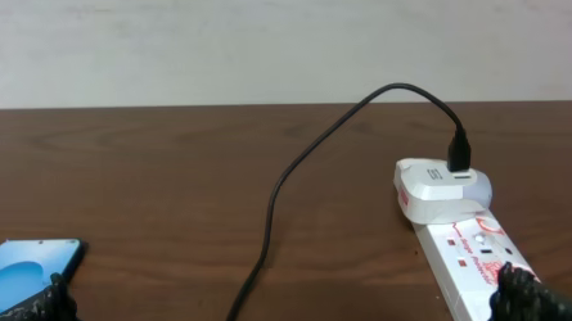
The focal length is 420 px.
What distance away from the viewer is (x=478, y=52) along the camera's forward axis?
23.14 inches

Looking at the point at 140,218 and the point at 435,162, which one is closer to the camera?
the point at 435,162

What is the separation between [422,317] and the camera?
11.45 inches

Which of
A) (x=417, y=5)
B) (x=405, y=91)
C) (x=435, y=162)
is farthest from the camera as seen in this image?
(x=405, y=91)

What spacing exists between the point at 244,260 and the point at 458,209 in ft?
0.578

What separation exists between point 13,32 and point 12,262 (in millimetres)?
388

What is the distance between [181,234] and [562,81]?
575mm

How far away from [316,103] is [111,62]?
303 mm

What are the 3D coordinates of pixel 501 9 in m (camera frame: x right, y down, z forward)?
(0.285, -0.200, 0.559)

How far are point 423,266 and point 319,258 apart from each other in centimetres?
8.3

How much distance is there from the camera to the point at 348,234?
37.0 cm

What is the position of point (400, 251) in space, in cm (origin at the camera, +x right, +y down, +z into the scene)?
(9.5, 7.6, 34.9)

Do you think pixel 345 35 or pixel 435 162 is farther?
pixel 345 35

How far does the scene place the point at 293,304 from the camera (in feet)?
0.991

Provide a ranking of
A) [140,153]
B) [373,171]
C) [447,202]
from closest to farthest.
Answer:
[447,202], [373,171], [140,153]

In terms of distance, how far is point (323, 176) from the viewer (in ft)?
1.477

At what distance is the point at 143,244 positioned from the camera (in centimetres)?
36.1

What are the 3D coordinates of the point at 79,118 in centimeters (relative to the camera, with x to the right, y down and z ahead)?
(-29.8, -6.0, 59.2)

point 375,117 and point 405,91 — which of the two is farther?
point 405,91

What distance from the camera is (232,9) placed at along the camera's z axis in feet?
1.827

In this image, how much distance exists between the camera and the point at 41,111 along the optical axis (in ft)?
2.042

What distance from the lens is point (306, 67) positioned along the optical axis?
1.959 feet

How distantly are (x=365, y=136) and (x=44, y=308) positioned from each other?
1.557 ft
